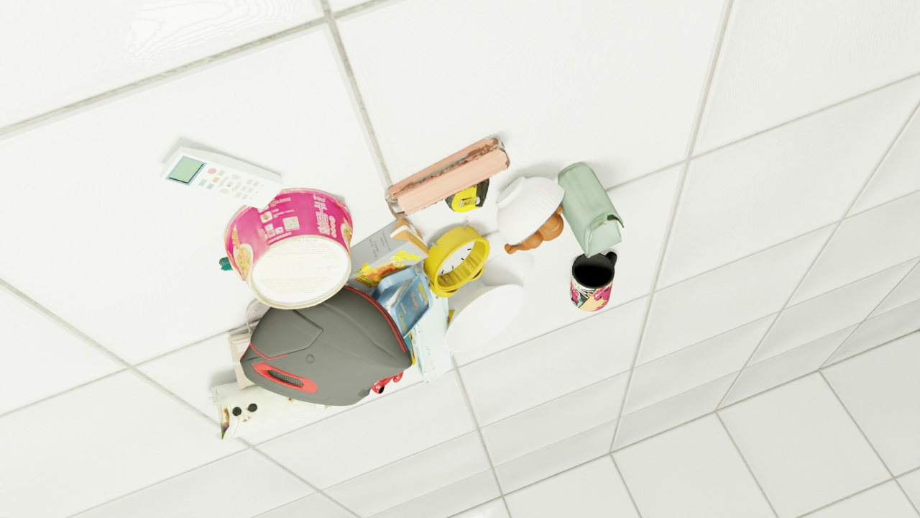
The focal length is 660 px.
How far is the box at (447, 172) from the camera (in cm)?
93.0
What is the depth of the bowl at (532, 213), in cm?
100.3
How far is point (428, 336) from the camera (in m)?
1.163
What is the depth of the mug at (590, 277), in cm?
131.6
